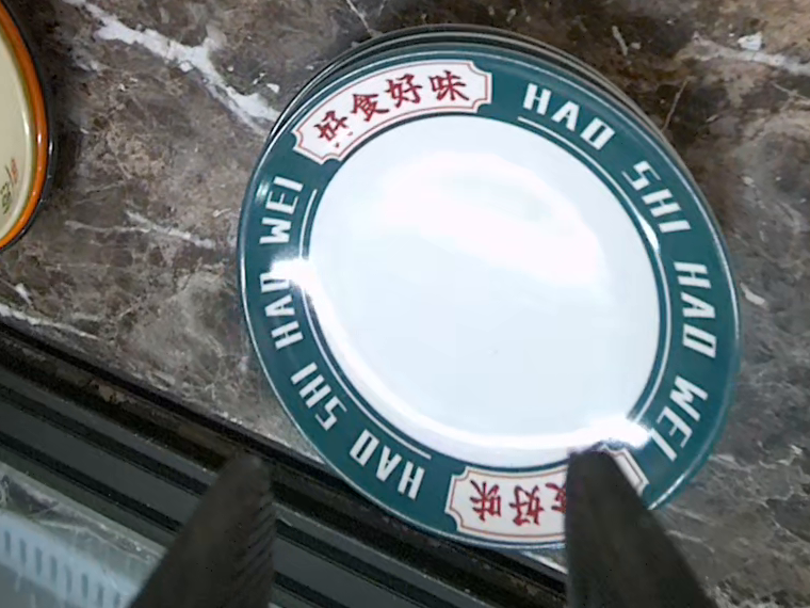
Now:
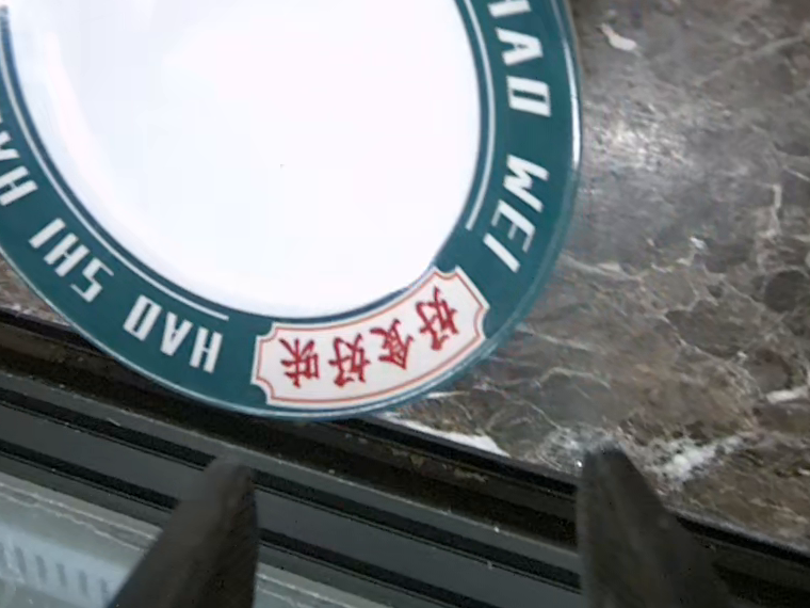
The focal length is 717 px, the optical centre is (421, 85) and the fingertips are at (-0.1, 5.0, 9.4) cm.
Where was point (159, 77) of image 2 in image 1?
[414, 275]
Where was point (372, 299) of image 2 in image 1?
[550, 460]
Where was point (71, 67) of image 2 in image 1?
[350, 258]
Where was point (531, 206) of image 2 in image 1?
[690, 415]
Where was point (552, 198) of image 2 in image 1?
[709, 413]
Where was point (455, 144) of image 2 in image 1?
[633, 360]
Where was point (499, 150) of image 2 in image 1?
[669, 372]
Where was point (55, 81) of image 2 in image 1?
[341, 269]
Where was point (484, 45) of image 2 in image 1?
[669, 301]
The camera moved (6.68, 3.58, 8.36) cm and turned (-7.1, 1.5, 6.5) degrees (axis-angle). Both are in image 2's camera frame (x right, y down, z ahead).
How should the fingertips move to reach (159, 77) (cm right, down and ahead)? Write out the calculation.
In image 1: (414, 275)
Lens distortion: small
Corrected for the turn = (414, 275) rotated by (7.1, -1.5, -6.5) degrees = (412, 183)
Disparity in x = 412 - 159 = 253 px
Pixels from centre = 412 - 421 = -9 px
Depth = (focal length * move right - pixels from centre * move ahead) / disparity = (717 * 6.68 - (-9) * 8.36) / 253 = (4789.56 - (-75.24)) / 253 = 4864.8 / 253 = 19.2 cm
Right of the camera = (x - centre x) * depth / focal length = (159 - 421) * 19.2 / 717 = -7.0 cm
Down from the camera = (y - centre y) * depth / focal length = (77 - 85) * 19.2 / 717 = -0.2 cm
Offset = (right, down, depth) - fingertips = (-7.0, -0.2, 19.2) - (-0.1, 5.0, 9.4) = (-6.9, -5.2, 9.8) cm
Between the fingers? no
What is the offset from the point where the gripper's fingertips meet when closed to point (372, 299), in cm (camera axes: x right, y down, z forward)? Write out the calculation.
In image 1: (550, 460)
Lens distortion: small
Corrected for the turn = (550, 460) rotated by (7.1, -1.5, -6.5) degrees = (559, 337)
Disparity in x = 559 - 372 = 187 px
Pixels from centre = 559 - 421 = 138 px
Depth = (focal length * move right - pixels from centre * move ahead) / disparity = (717 * 6.68 - 138 * 8.36) / 187 = (4789.56 - 1153.68) / 187 = 3635.88 / 187 = 19.4 cm
Right of the camera ~ -1.3 cm
Down from the camera ~ 5.4 cm
Offset = (right, down, depth) - fingertips = (-1.3, 5.4, 19.4) - (-0.1, 5.0, 9.4) = (-1.2, 0.4, 10.0) cm
Between the fingers? no
